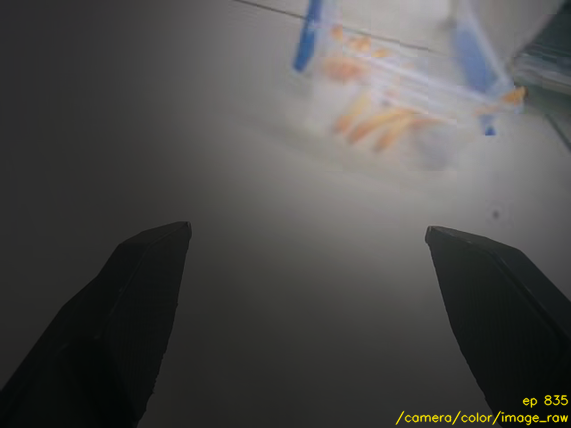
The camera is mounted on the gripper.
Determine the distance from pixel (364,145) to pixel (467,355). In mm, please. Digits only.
149

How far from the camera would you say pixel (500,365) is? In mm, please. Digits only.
68

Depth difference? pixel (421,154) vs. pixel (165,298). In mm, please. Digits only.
132

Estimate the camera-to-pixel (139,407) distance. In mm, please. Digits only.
65

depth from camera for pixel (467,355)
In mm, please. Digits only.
79

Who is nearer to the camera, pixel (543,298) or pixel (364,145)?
pixel (543,298)

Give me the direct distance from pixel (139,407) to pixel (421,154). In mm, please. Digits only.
198

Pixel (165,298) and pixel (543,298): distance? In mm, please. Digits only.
76

